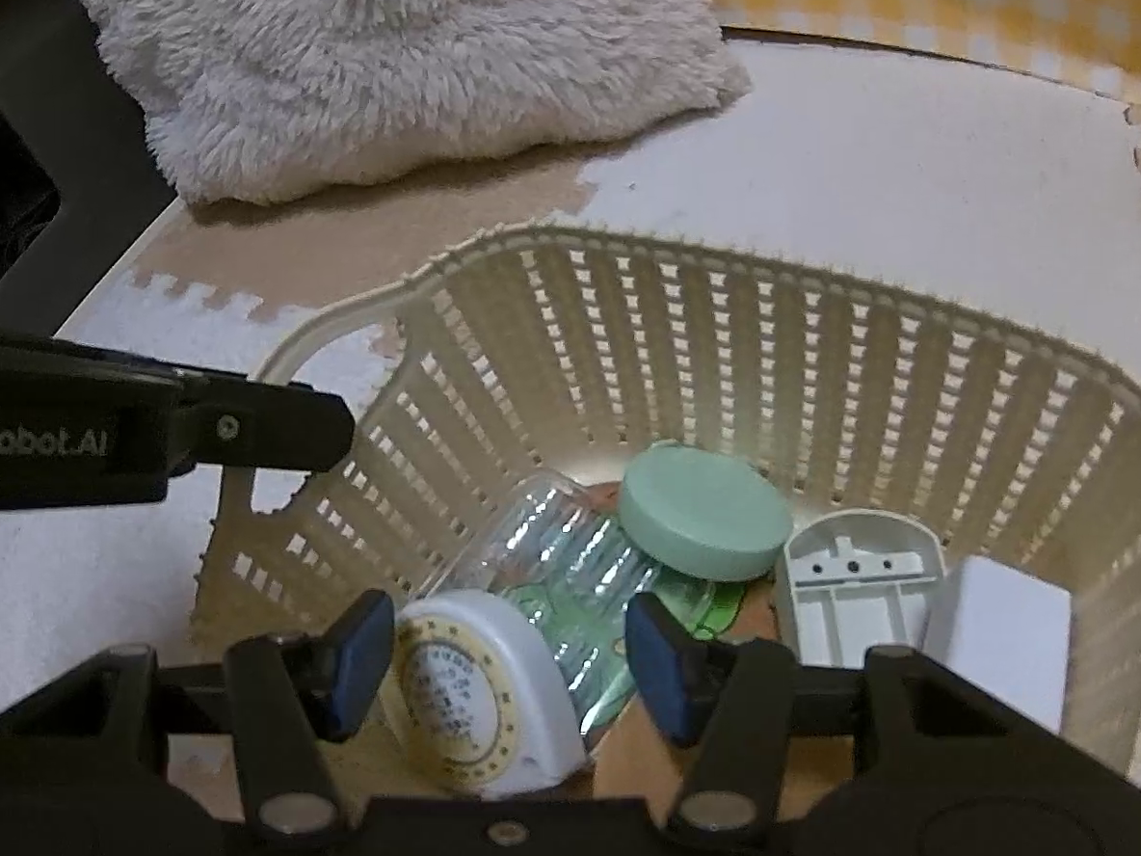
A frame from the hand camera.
Which way the green round lid moves to reach the white block located at column 1000, row 628, left or right in the image: right.
The white block located at column 1000, row 628, compared to the basket located at column 788, row 349, appears on the right side in the image.
Sliding the white block located at column 1000, row 628 over to the basket located at column 788, row 349 would move it in the image in this vertical direction: up.
Looking at the image, the basket located at column 788, row 349 is positioned relative to the grey plastic shell in this vertical direction: up.
With the camera unmoved, the horizontal direction the grey plastic shell must move in to be centred is left.
